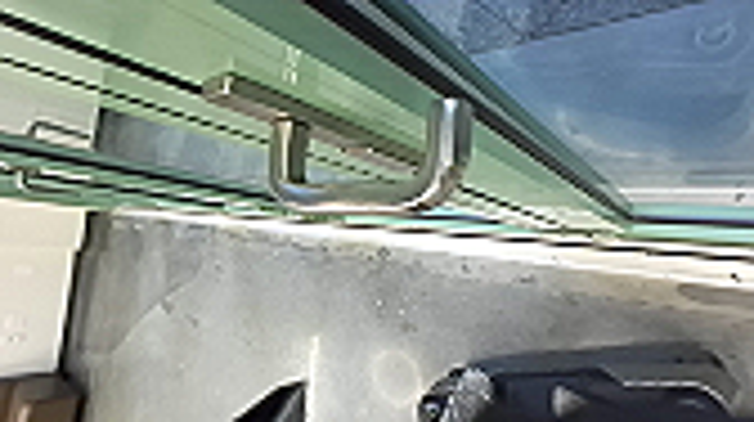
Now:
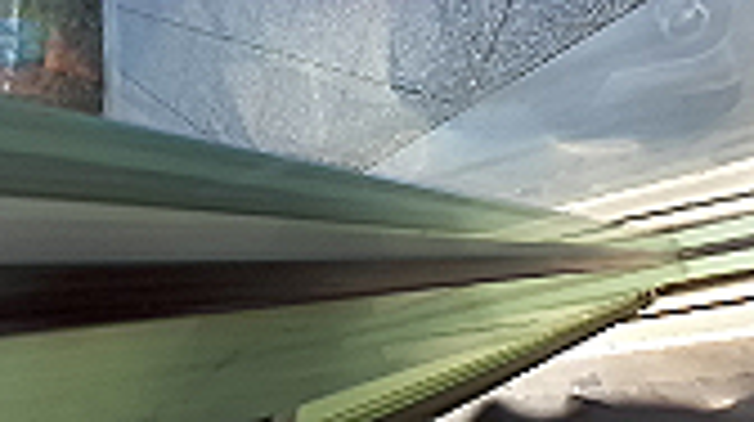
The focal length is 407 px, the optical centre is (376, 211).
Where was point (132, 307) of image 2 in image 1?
moved
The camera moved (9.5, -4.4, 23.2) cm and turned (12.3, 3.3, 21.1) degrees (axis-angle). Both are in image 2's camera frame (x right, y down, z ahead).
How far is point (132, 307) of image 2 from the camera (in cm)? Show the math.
In image 1: it moved, so can't triangulate
Depth by eye ≈ 11.7 cm
